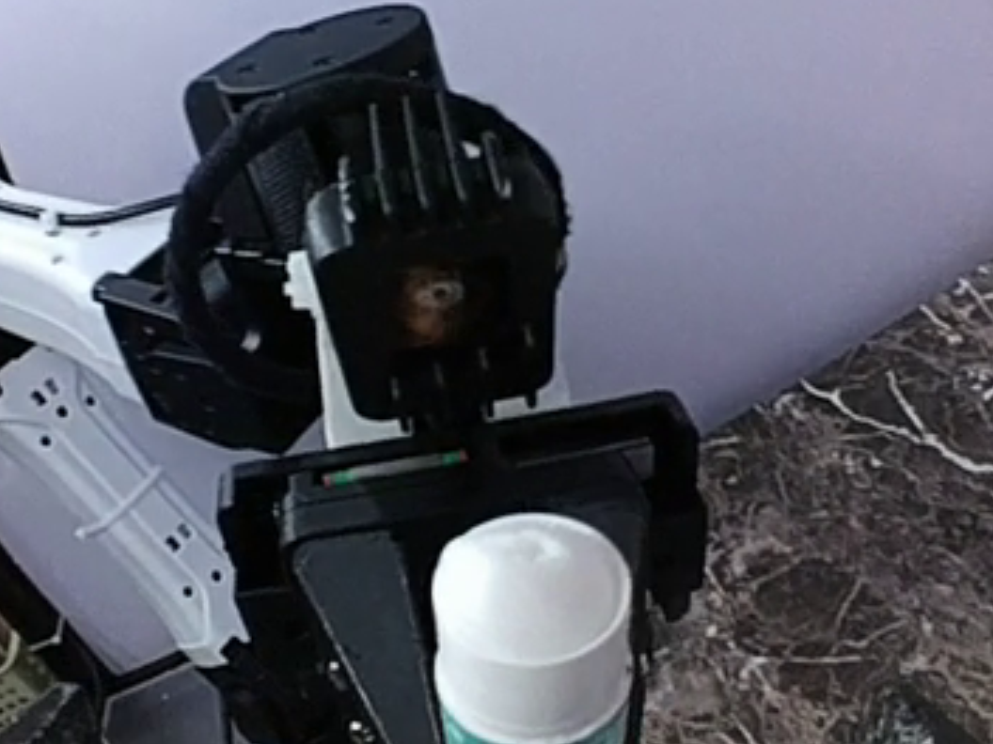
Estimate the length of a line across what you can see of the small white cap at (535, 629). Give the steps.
Physical span: about 2.0 cm
Edges: (438, 629), (627, 629)
Span in pixels = 627 - 438 = 189 px
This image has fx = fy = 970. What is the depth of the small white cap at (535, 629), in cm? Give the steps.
Depth = focal length * physical span / span in pixels = 970 * 2.0 / 189 = 10.3 cm
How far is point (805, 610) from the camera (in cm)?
52.0
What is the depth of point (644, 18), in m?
0.664
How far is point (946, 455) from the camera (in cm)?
57.0
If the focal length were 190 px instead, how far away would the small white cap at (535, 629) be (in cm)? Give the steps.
Depth = focal length * physical span / span in pixels = 190 * 2.0 / 189 = 2.0 cm
